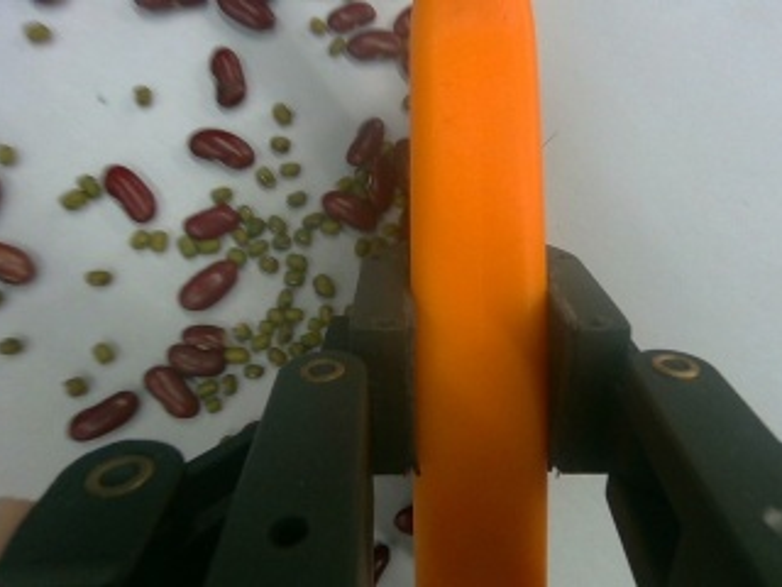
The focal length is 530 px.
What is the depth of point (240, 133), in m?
0.14
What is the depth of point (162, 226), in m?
0.14
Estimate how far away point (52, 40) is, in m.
0.13
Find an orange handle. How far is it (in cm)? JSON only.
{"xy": [475, 228], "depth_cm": 7.2}
